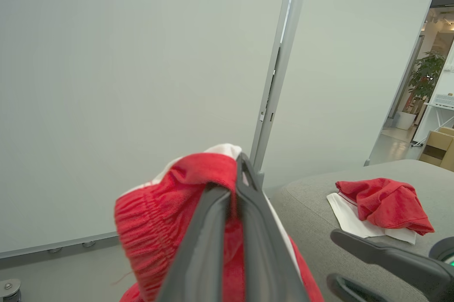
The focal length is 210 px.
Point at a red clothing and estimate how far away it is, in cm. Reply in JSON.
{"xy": [384, 196], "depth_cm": 43.9}
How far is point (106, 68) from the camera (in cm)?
49.1
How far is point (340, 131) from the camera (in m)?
1.092
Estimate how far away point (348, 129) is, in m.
1.118
